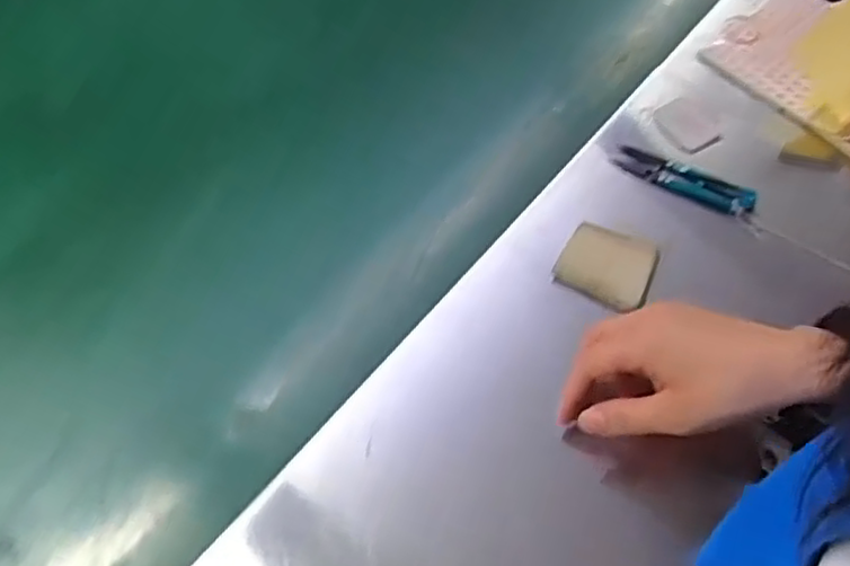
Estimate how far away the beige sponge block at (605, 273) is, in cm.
53.9
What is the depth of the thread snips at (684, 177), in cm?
57.9
